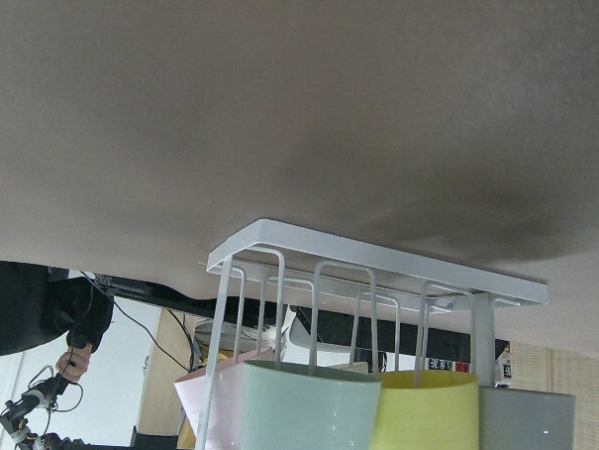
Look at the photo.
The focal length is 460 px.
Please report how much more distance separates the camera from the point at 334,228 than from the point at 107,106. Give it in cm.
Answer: 10.9
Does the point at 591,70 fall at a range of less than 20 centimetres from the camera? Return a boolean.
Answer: true
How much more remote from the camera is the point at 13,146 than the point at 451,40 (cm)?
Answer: 9.3
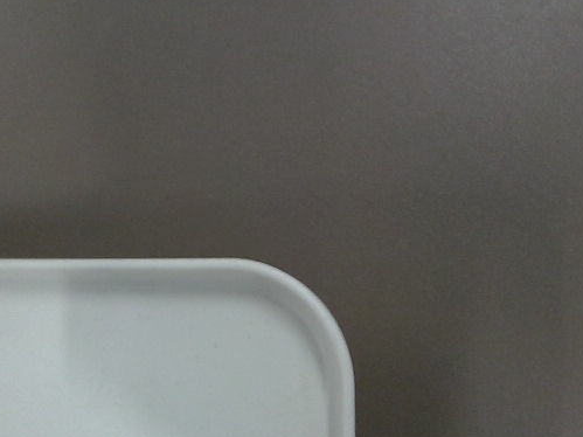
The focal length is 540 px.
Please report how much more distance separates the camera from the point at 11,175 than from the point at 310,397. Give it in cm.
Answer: 6.0
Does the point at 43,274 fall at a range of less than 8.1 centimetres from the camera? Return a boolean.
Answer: false
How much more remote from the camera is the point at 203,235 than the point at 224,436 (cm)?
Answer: 4.4
